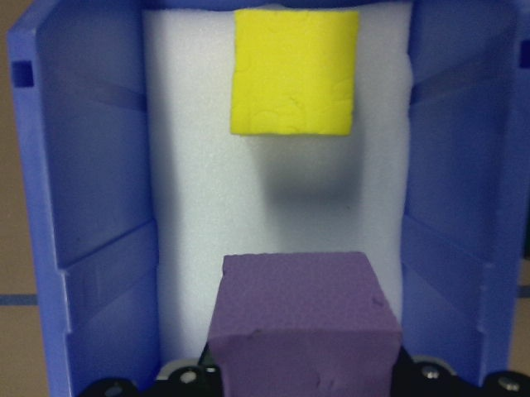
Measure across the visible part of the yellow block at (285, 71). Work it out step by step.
Real size ≈ 5.6 cm
Endpoints: (235, 71), (354, 72)
Size in pixels = √((354 − 235)² + (72 − 71)²) = 119 px
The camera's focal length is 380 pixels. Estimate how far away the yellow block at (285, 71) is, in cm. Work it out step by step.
Depth = focal length × real size / size in pixels = 380 × 5.6 / 119 = 17.9 cm
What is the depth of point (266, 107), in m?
0.183
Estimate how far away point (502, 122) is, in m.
0.153
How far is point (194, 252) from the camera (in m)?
0.257
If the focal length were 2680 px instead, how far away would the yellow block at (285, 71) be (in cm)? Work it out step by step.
Depth = focal length × real size / size in pixels = 2680 × 5.6 / 119 = 126.1 cm
